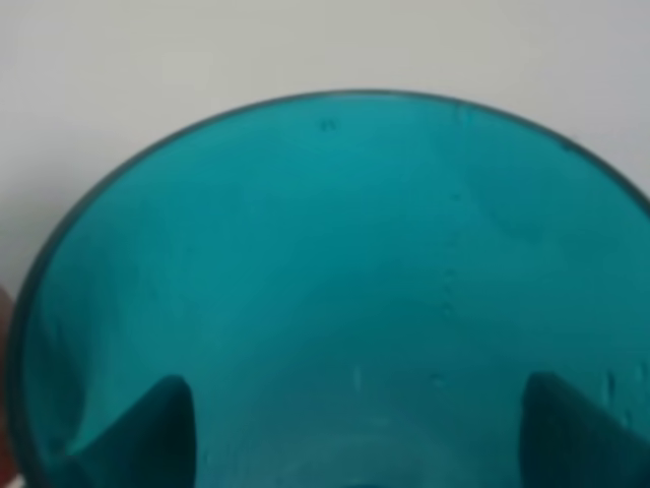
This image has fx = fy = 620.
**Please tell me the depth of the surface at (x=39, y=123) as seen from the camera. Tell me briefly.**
12.9 inches or so.

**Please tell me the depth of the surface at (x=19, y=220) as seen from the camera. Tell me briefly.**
Close to 10.5 inches.

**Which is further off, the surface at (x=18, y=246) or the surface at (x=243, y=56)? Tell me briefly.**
My answer is the surface at (x=243, y=56).

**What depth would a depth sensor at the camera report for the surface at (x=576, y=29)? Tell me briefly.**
12.2 inches.

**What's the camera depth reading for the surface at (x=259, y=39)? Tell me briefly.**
Its depth is about 14.3 inches.

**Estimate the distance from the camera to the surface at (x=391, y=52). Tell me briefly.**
That's 12.8 inches.

